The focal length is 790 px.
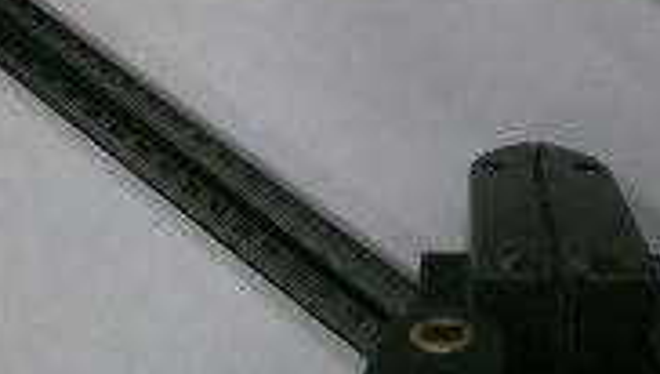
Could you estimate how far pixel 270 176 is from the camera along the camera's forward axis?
114 millimetres

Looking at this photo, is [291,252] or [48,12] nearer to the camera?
[291,252]

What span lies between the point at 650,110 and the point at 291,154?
52mm

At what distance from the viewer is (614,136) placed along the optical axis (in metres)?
0.108

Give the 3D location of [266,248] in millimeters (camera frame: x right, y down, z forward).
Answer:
(-8, 8, 103)

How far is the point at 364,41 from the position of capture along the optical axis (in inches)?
4.72

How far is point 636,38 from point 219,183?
0.064 meters

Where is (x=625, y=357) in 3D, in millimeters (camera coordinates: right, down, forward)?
(26, 15, 68)

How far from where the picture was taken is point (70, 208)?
120mm

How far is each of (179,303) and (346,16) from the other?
0.159ft

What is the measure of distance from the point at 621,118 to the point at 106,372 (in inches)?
3.10

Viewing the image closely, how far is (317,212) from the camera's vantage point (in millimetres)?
108

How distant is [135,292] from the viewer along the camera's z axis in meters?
0.114

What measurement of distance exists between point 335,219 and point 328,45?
0.030m

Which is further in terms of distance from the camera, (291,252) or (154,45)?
(154,45)

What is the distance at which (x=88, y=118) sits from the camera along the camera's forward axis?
0.407 ft

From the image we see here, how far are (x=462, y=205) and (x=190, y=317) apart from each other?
0.131ft

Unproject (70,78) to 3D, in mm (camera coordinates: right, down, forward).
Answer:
(-39, -17, 127)

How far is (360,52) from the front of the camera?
119 millimetres

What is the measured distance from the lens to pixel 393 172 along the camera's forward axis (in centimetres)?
11.3

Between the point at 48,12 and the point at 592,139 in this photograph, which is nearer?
the point at 592,139
